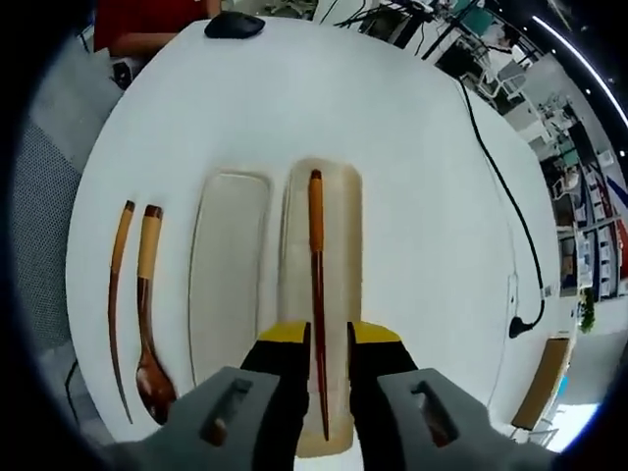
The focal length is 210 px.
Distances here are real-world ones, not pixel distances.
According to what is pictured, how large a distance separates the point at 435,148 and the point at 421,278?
16.1 cm

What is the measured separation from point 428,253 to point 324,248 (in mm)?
106

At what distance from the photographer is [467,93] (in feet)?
1.076

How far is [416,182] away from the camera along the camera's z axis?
0.196m

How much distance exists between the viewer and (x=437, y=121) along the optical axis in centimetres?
23.9

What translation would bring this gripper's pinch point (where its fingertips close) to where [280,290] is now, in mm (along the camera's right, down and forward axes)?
(-42, -13, 10)

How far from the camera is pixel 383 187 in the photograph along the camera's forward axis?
0.597ft

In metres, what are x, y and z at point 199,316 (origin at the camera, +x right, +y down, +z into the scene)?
(-0.089, 0.061, 0.118)

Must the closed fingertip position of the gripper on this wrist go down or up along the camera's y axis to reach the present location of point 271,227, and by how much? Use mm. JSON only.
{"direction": "up", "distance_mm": 57}

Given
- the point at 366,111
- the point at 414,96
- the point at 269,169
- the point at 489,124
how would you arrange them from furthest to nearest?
the point at 489,124 > the point at 414,96 > the point at 366,111 > the point at 269,169

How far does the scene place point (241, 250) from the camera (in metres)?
0.137

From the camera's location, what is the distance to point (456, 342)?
0.171 metres

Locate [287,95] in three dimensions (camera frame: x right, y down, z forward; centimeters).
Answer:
(-3.9, -13.7, 17.8)

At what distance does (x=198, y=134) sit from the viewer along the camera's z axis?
145mm

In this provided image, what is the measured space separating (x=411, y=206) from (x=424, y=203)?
0.062 ft

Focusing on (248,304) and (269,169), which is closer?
(248,304)

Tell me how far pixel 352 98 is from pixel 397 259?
0.590 ft

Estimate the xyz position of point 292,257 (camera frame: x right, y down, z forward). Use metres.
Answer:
(-0.022, 0.019, 0.142)

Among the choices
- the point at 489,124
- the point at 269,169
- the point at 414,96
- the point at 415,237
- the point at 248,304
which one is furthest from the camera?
the point at 489,124

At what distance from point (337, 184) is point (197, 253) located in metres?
0.115

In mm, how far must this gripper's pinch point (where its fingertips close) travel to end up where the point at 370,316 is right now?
38

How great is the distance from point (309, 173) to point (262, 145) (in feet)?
0.157

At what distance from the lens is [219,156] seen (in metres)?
0.147

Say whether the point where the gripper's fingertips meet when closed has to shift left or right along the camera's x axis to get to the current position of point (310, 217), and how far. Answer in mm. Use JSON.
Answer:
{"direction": "left", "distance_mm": 22}

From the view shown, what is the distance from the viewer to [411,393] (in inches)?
1.86

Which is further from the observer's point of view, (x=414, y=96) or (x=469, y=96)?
(x=469, y=96)
